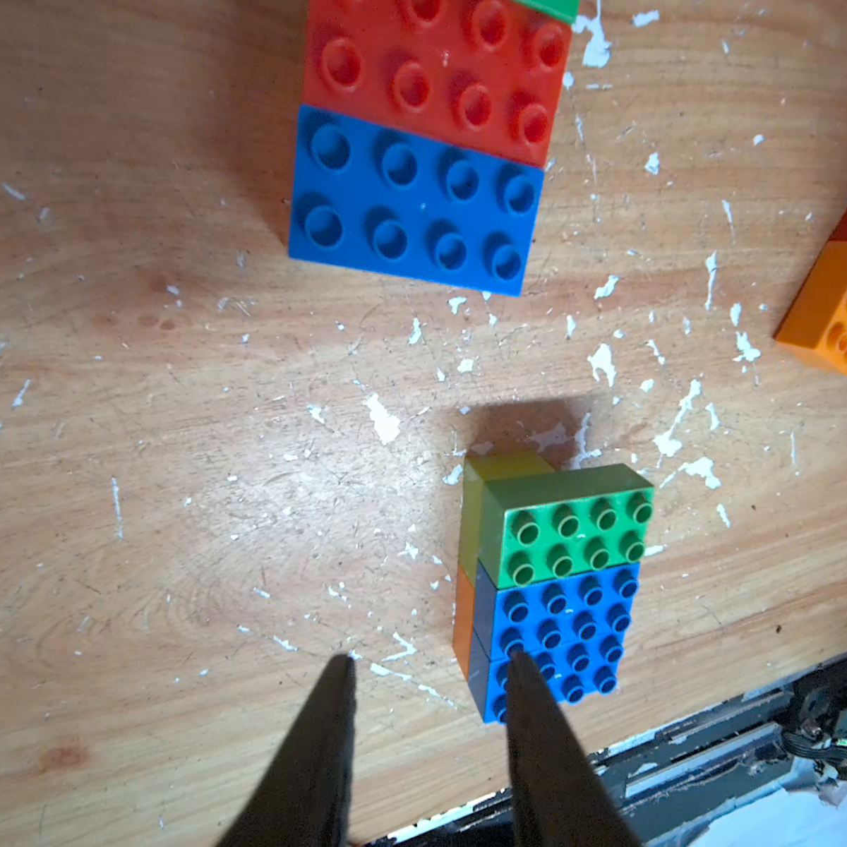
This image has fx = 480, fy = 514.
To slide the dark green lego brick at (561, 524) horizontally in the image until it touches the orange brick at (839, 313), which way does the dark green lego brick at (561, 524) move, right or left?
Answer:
Right.
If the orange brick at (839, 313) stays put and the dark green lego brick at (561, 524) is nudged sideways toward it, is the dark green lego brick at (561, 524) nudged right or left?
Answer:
Right.
